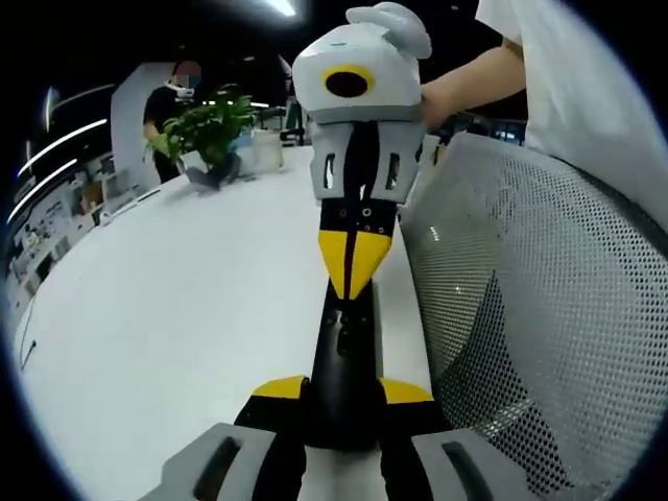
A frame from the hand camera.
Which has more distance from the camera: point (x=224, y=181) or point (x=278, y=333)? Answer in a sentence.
Checking point (x=278, y=333) against point (x=224, y=181), the farther from the camera turns out to be point (x=224, y=181).
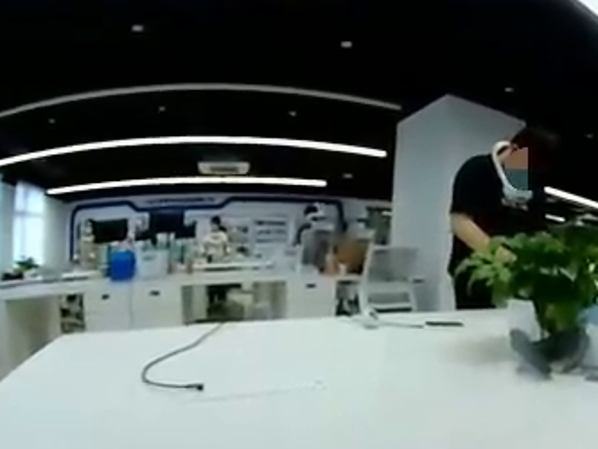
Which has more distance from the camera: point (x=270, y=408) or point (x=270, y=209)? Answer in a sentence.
Checking point (x=270, y=209) against point (x=270, y=408), the farther from the camera turns out to be point (x=270, y=209).
